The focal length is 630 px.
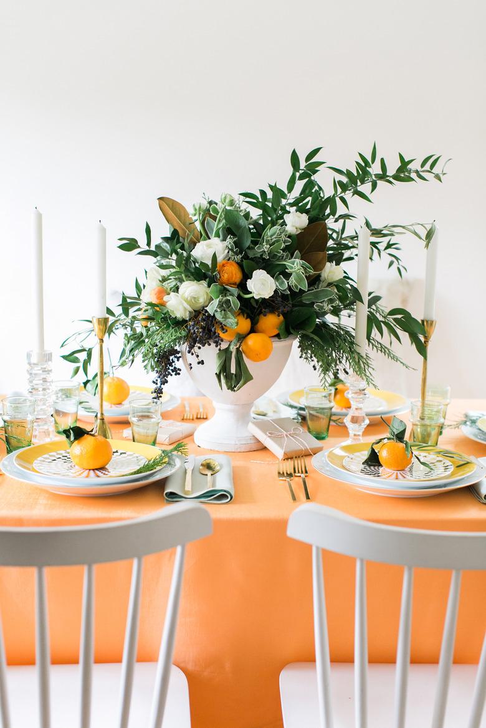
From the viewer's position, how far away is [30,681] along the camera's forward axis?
1.02m

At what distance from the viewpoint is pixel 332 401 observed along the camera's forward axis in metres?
1.79

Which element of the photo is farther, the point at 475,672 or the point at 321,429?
the point at 321,429

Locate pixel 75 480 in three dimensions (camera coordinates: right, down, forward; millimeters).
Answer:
(-302, 211, 1145)

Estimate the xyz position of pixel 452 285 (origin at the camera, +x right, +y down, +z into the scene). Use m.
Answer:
(1.05, -0.39, 3.16)

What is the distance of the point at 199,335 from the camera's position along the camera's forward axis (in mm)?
1341

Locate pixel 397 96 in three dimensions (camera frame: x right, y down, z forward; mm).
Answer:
(742, -1290, 3051)

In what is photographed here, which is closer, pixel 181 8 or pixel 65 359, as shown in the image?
pixel 65 359

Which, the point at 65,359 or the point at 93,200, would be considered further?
the point at 93,200

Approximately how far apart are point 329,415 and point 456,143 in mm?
2108

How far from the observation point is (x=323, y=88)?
306 centimetres

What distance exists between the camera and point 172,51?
10.0ft

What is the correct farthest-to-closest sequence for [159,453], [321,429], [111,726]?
[321,429] → [159,453] → [111,726]

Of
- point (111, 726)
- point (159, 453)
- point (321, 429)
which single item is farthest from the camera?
point (321, 429)

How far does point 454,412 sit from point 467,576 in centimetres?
83

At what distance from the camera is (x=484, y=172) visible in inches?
121

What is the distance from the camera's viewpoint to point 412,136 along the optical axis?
3076mm

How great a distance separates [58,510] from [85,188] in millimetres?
2393

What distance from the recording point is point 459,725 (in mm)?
959

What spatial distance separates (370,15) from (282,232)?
7.17ft

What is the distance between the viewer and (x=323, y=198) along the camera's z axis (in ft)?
4.97

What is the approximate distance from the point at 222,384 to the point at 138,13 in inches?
94.6

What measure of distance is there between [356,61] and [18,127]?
1667mm
